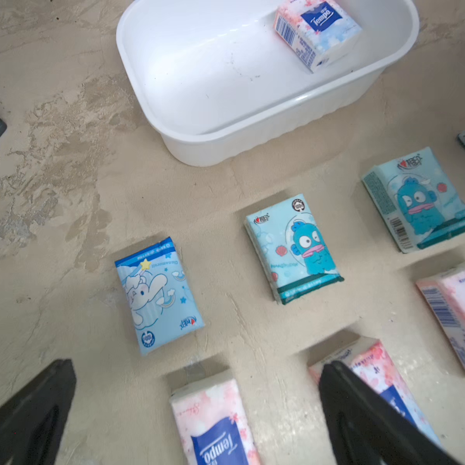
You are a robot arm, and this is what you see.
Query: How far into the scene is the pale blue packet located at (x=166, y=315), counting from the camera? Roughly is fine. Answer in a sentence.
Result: I'd estimate 20 centimeters.
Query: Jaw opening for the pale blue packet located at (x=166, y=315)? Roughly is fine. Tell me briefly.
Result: About 5 centimeters.
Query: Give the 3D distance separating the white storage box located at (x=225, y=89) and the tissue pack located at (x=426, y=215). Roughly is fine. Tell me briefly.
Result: Approximately 21 centimeters.
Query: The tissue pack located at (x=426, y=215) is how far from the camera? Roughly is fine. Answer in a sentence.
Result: I'd estimate 20 centimeters.
